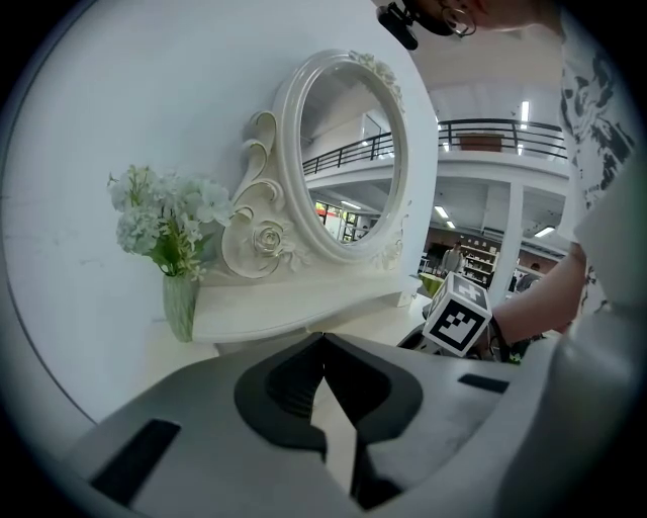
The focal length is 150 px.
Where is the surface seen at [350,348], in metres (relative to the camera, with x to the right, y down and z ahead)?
(0.016, 0.051, 0.081)

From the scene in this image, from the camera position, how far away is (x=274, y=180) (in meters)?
0.25

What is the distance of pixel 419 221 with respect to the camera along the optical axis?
735 mm

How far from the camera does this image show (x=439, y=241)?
5.23 meters

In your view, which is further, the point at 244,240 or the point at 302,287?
the point at 302,287

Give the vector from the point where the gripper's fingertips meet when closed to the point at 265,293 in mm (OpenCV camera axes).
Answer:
(-116, 9, 160)

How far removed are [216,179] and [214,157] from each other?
43 mm

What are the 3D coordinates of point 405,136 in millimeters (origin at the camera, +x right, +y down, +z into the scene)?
(315, -476, 448)

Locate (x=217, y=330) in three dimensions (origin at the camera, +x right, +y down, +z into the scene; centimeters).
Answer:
(-12.9, 8.6, 15.6)

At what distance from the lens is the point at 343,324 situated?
0.38 m

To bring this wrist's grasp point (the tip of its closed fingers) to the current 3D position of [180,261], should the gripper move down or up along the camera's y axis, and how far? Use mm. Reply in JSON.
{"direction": "up", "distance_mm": 52}

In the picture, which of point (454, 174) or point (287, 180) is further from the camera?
point (454, 174)

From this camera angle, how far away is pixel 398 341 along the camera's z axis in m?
0.34

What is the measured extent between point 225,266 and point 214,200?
0.14 meters

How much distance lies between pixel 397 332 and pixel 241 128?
0.61 metres

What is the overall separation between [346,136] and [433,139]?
3.93 m

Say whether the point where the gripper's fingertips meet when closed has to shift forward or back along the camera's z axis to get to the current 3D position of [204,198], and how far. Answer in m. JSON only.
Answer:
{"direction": "forward", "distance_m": 0.024}

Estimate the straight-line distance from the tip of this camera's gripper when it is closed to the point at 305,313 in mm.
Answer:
136

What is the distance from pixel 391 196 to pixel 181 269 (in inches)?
25.93

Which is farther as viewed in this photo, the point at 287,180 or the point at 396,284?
the point at 396,284

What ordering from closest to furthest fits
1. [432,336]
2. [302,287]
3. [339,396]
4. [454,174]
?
[339,396] → [432,336] → [302,287] → [454,174]

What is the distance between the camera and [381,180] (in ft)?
9.85

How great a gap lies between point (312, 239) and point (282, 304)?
0.15 m

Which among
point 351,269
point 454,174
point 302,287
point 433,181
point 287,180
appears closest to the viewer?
point 287,180

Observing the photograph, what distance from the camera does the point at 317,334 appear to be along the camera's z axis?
0.337ft

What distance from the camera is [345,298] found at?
12.40 inches

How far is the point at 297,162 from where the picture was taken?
256 millimetres
